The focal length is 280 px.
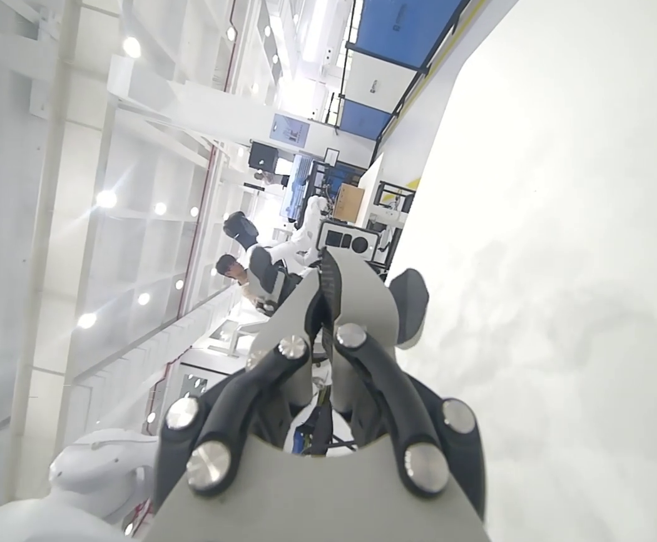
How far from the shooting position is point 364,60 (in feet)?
10.753

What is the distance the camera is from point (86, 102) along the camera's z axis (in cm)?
260.3

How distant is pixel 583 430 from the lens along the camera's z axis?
163 millimetres

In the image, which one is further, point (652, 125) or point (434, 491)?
point (652, 125)

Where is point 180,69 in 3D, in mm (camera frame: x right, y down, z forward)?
(-1778, -2446, 3460)

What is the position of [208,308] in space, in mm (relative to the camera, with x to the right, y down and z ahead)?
(-2112, 668, 5076)

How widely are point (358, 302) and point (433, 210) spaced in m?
0.434

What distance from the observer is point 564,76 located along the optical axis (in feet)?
0.782

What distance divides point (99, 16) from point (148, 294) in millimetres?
3129

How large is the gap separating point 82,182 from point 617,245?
3.617 meters

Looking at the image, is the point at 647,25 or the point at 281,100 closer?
the point at 647,25

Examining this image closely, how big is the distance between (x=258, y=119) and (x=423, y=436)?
12.571 feet

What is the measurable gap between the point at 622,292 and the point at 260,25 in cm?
577.3

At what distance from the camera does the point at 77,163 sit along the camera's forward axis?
2675 millimetres

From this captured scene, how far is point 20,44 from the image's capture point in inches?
90.66

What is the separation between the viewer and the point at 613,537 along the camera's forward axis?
135mm

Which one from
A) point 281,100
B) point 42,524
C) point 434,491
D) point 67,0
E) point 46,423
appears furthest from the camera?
point 281,100

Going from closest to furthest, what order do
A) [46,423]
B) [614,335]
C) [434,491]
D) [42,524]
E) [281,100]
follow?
[434,491], [614,335], [42,524], [46,423], [281,100]

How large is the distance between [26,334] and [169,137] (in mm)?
2641

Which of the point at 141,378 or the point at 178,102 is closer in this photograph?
the point at 178,102

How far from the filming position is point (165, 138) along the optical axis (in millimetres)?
3694

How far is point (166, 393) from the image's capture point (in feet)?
15.779

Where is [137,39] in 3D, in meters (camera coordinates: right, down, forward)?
(-1.906, -2.337, 2.898)
